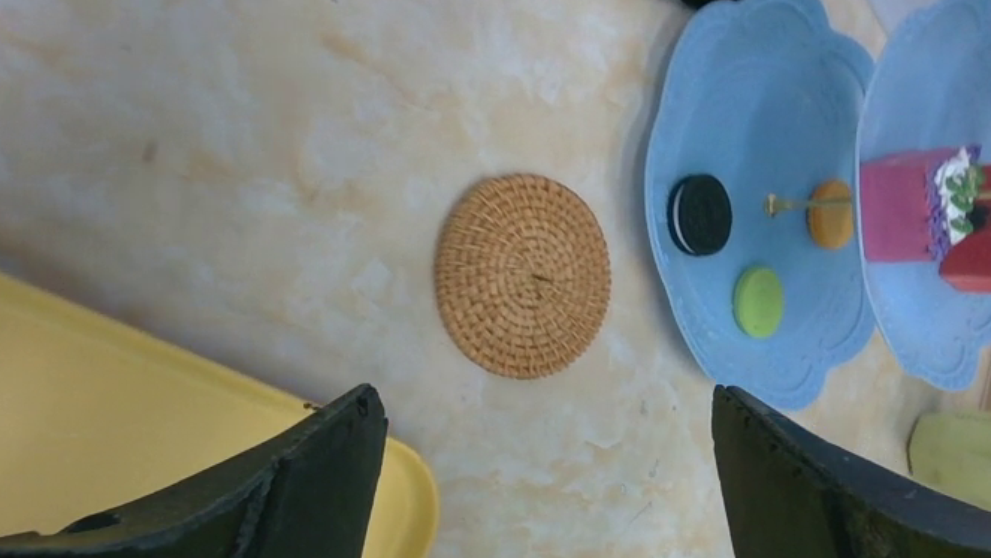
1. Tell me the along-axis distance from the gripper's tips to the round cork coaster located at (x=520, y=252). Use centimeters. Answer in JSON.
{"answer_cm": 13.8}
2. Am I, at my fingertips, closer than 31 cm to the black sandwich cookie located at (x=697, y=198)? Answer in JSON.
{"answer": true}
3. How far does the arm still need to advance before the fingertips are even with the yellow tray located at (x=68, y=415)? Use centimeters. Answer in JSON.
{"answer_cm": 2.7}
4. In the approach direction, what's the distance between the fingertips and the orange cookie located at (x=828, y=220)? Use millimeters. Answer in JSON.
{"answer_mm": 255}
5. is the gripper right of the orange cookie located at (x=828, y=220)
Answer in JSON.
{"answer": false}
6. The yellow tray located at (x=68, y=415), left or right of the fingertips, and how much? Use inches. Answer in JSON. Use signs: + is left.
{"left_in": 6.1}
